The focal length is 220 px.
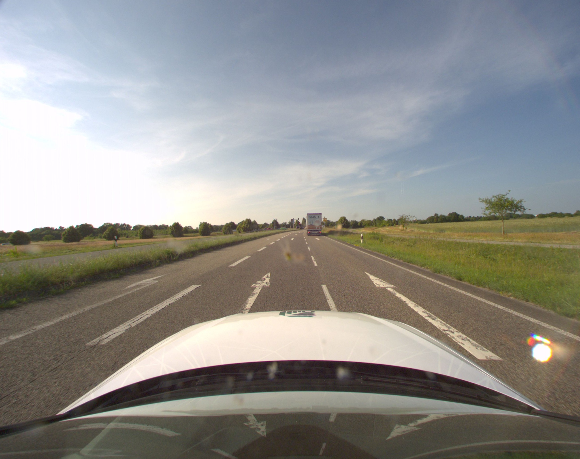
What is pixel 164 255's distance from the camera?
412 inches

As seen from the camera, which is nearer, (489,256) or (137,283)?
(137,283)

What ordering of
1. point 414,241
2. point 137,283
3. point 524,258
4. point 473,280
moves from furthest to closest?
point 414,241 → point 524,258 → point 137,283 → point 473,280

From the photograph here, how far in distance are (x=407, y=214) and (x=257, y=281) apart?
141 ft

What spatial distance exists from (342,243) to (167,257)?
14.5 meters

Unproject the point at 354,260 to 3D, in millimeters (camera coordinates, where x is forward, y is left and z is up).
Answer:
(9729, -2692, -1447)

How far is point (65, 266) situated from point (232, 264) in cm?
509

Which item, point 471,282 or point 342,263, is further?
point 342,263

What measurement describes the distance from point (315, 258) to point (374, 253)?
12.8 ft

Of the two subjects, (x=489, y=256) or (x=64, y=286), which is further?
(x=489, y=256)

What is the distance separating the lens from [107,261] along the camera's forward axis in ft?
25.4

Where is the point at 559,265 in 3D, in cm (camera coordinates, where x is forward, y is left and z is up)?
(796, -972, -133)

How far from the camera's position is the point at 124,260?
8.14m

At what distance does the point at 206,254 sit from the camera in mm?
12917

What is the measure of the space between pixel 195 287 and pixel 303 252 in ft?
26.4

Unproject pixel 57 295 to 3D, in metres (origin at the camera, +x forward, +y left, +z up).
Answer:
(5.20, 5.67, -1.59)

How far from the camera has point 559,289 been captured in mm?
4856

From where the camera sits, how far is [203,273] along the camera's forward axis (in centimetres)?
745

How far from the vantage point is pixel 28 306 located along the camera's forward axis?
4.43m

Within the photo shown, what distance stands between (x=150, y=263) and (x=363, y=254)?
34.3 ft

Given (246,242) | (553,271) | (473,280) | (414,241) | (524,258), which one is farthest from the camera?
(246,242)

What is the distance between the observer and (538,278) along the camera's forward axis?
592cm

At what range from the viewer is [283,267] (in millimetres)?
8193
